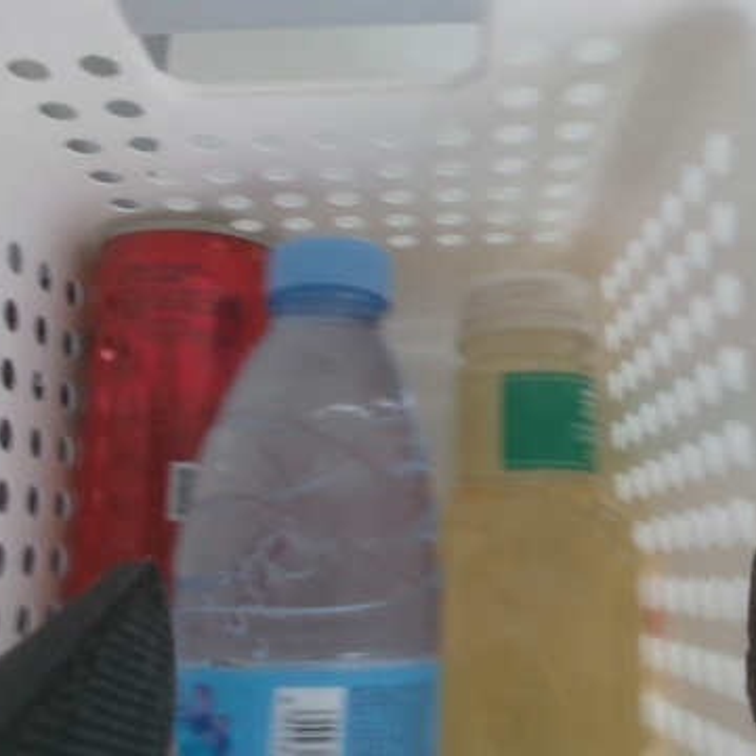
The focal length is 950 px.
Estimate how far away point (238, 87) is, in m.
0.22
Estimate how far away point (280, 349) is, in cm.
23.2
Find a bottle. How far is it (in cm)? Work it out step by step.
Pixel: (307, 576)
Edges: (198, 496), (431, 496)
Size in pixels = 431 - 198 = 233 px
Physical size ≈ 5.4 cm
Distance from the camera = focal length · physical size / size in pixels = 950 · 5.4 / 233 = 22.0 cm
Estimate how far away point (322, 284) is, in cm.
23.5
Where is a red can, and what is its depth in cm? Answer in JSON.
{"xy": [177, 316], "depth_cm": 26.9}
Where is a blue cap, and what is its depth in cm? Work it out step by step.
Pixel: (313, 261)
Edges: (272, 266), (390, 270)
Size in pixels = √((390 - 272)² + (270 - 266)²) = 118 px
Physical size ≈ 3.0 cm
Distance from the camera = focal length · physical size / size in pixels = 950 · 3.0 / 118 = 24.2 cm
